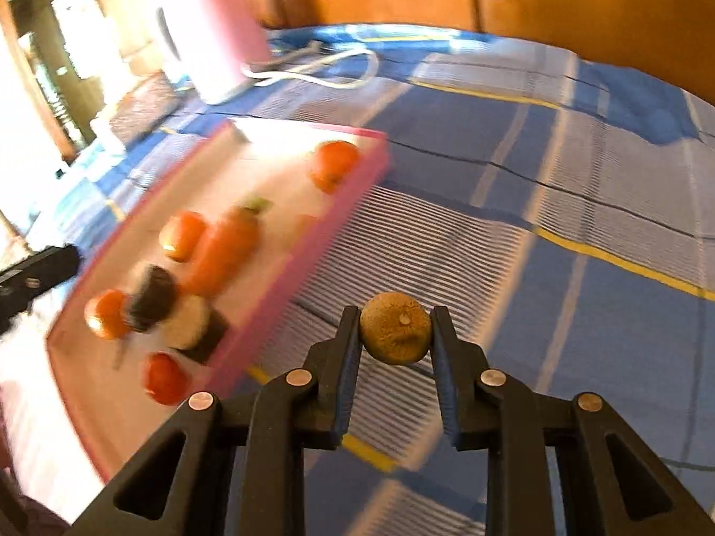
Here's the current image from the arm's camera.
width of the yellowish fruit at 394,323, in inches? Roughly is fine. 1 inch
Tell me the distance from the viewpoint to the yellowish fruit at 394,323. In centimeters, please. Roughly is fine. 11 centimeters
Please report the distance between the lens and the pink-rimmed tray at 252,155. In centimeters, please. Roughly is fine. 29 centimeters
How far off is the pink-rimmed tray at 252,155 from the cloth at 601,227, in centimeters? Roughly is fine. 30 centimeters
